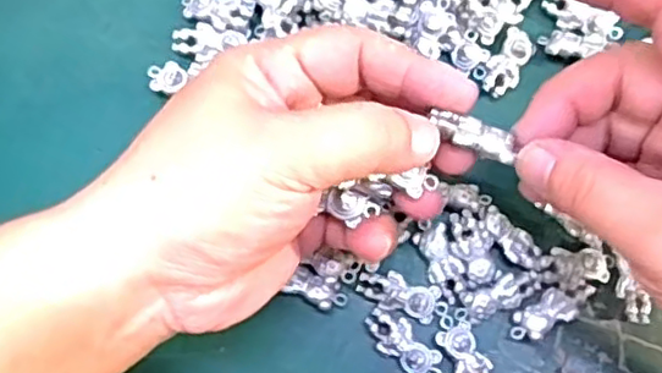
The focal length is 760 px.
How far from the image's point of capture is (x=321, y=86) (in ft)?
0.77

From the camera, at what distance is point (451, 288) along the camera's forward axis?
27.9 centimetres

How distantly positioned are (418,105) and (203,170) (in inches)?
2.93

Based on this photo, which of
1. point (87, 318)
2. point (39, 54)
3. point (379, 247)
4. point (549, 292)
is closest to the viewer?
point (87, 318)

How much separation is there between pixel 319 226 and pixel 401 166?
0.145ft

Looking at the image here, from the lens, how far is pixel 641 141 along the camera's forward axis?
0.24 m

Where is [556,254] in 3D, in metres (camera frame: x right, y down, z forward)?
(0.084, 0.025, 0.277)

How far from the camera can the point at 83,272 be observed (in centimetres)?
20.5

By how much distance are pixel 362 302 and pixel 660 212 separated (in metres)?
0.12

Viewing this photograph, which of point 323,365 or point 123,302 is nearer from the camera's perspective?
point 123,302

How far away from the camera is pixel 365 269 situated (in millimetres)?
281

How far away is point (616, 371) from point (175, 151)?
0.18 metres

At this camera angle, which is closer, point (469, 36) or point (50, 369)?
point (50, 369)

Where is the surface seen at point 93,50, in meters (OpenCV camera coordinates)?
(-0.096, -0.055, 0.313)

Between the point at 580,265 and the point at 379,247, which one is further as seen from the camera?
the point at 580,265

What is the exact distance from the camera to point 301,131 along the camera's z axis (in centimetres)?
20.5

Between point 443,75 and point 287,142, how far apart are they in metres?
0.06

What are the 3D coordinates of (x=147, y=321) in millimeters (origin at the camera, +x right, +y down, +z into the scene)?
(-52, 38, 219)

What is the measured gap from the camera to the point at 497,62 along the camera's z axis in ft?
0.97

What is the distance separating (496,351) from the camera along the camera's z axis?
11.02 inches

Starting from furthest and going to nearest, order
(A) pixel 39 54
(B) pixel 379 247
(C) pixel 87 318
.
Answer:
(A) pixel 39 54 → (B) pixel 379 247 → (C) pixel 87 318

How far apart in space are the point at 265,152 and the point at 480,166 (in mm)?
116

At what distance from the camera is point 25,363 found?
0.695 ft
